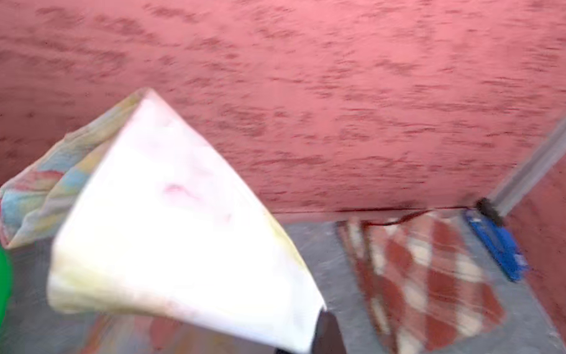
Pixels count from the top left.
Check whether point 544,89 lies at a greater depth than point 92,207. (Y/N)
=> Y
Which one is more in the foreground, point 534,116 or point 181,26?
=> Of point 181,26 and point 534,116, the one nearer the lens is point 181,26.
closer one? point 310,322 / point 384,128
=> Between point 310,322 and point 384,128, the one more in the foreground is point 310,322.
Depth to point 82,245, please.
=> The range from the camera to point 82,245 is 67mm.
